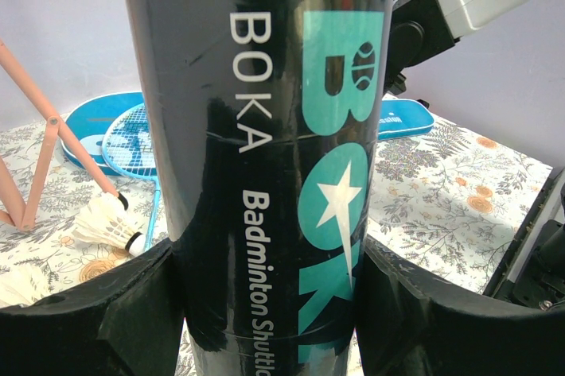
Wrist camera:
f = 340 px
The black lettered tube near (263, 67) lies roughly 9.5 centimetres from the fingertips.
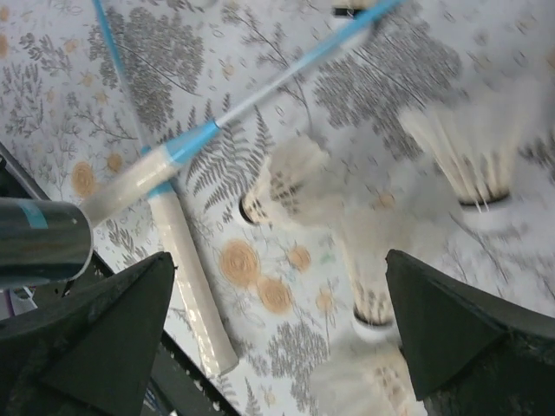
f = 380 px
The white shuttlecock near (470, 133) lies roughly 11.1 centimetres from the fingertips.
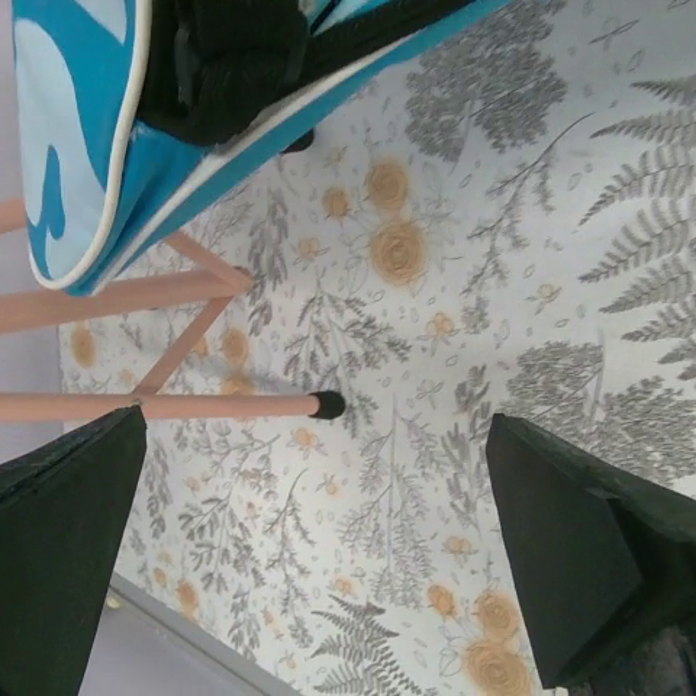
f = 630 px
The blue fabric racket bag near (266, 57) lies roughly 8.6 centimetres from the fingertips.
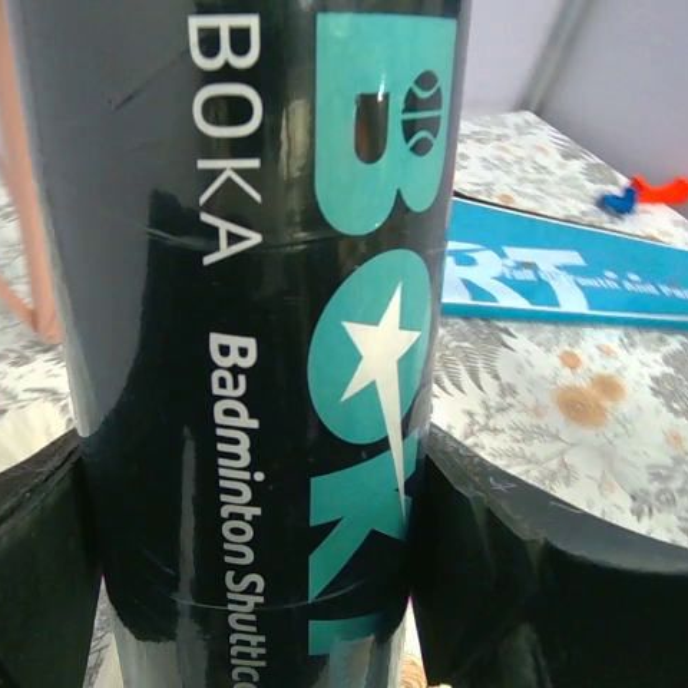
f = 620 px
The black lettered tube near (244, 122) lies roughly 9.4 centimetres from the fingertips.
